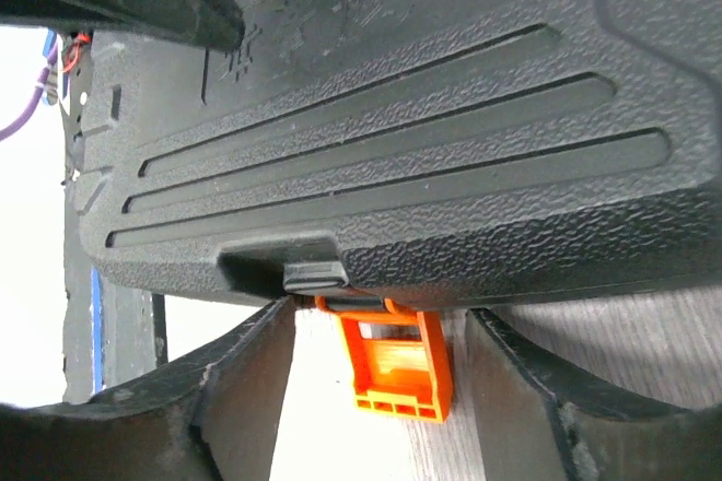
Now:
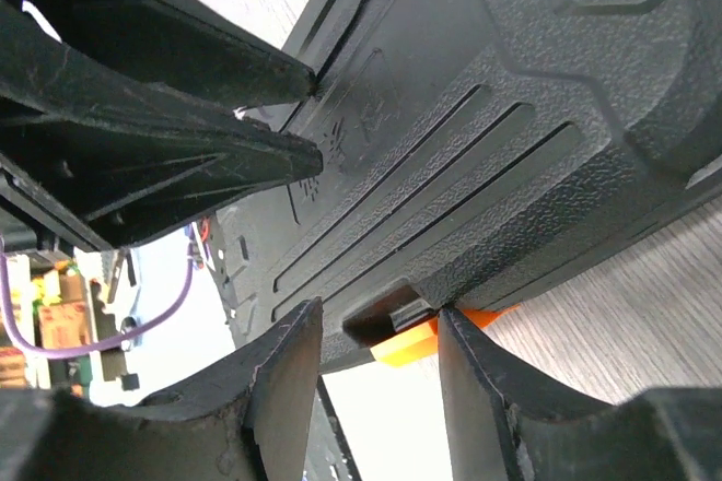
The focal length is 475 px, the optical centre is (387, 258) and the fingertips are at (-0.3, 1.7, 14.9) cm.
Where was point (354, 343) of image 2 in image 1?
[226, 284]
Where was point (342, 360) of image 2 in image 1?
[200, 294]
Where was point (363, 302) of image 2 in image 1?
[260, 240]
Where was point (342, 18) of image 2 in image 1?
out of view
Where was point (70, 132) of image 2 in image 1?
out of view
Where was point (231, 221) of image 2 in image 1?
[110, 60]
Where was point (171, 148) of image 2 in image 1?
out of view
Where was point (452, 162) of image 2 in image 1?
[460, 111]
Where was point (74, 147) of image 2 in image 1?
out of view
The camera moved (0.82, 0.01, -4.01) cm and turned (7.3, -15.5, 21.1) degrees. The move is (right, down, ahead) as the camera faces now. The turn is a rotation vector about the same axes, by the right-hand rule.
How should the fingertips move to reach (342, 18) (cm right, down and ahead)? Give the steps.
Same point in image 1: out of view, so can't triangulate
Estimated depth ≈ 16.9 cm
Right of the camera ≈ -1.6 cm
Down from the camera ≈ -8.7 cm
Offset = (right, down, depth) − fingertips = (-1.6, -8.7, 16.9) − (-0.3, 1.7, 14.9) = (-1.3, -10.4, 2.0) cm
Between the fingers? no
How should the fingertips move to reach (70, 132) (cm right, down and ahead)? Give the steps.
Same point in image 1: out of view, so can't triangulate
Estimated depth ≈ 13.0 cm
Right of the camera = (x − centre x) × depth / focal length = (70 − 387) × 13.0 / 475 = -8.7 cm
Down from the camera = (y − centre y) × depth / focal length = (132 − 258) × 13.0 / 475 = -3.4 cm
Offset = (right, down, depth) − fingertips = (-8.7, -3.4, 13.0) − (-0.3, 1.7, 14.9) = (-8.4, -5.1, -1.9) cm
Between the fingers? no
